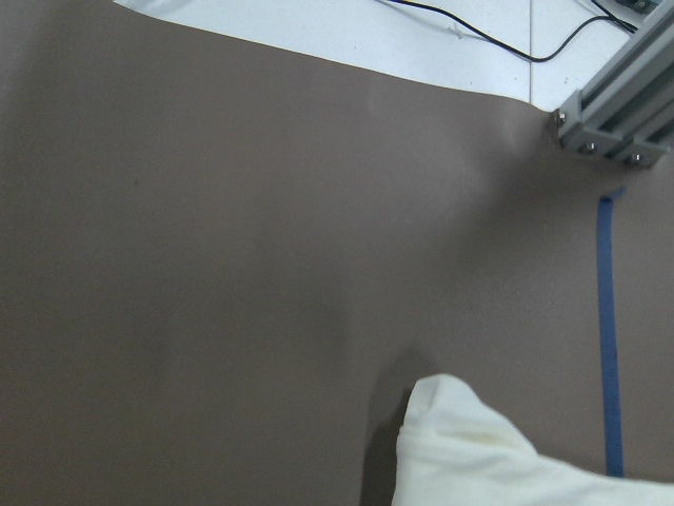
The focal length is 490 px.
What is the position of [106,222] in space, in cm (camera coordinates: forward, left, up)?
(25.5, 12.0, 1.7)

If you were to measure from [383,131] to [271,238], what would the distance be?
101 mm

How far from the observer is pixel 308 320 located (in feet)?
0.83

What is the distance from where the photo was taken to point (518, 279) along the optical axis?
0.28 metres

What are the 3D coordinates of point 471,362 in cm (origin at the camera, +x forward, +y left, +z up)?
(26.1, -7.1, -5.6)

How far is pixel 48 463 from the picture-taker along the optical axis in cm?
21.3

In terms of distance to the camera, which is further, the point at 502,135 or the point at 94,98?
the point at 502,135

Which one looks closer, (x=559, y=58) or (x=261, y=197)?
(x=261, y=197)

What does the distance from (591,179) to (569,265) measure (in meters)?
0.07

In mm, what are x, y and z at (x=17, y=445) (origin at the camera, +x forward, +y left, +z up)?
(214, 141, -83)

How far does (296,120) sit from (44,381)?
0.627ft

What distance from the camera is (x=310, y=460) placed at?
23.1 centimetres

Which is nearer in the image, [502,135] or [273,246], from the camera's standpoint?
[273,246]

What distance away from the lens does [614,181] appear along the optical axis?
12.53 inches

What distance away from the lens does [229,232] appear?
26.4cm

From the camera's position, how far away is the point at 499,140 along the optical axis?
12.42 inches

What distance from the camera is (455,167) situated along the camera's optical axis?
303 mm

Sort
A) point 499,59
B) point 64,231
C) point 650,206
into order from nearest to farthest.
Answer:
1. point 64,231
2. point 650,206
3. point 499,59

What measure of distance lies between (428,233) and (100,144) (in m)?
0.19

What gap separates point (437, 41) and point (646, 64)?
0.827 feet

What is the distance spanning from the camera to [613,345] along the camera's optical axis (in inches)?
10.89

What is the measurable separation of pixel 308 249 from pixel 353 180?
0.05m

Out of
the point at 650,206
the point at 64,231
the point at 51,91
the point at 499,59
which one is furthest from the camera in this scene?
the point at 499,59
